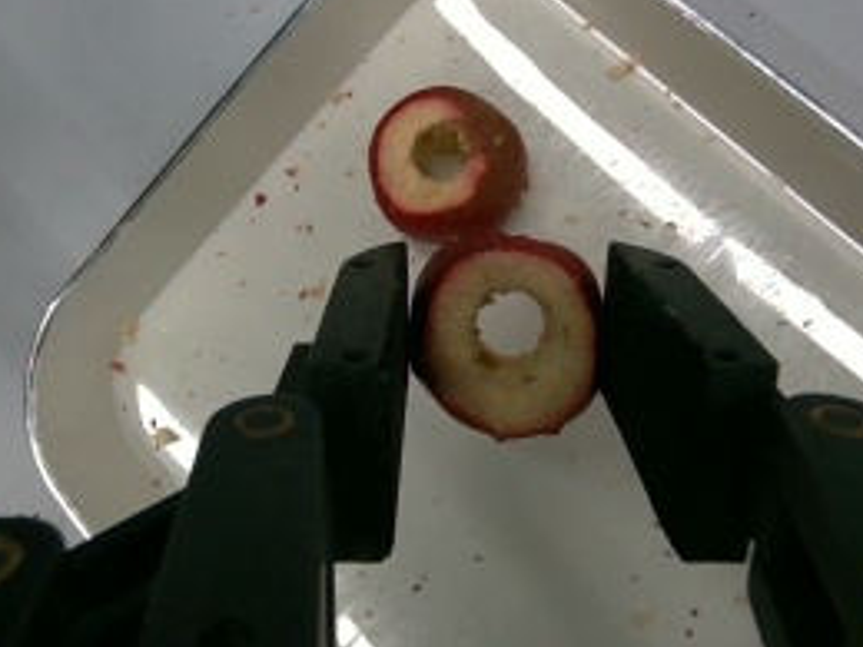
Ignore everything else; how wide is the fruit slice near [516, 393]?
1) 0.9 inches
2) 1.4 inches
1
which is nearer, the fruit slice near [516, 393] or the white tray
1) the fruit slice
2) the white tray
1
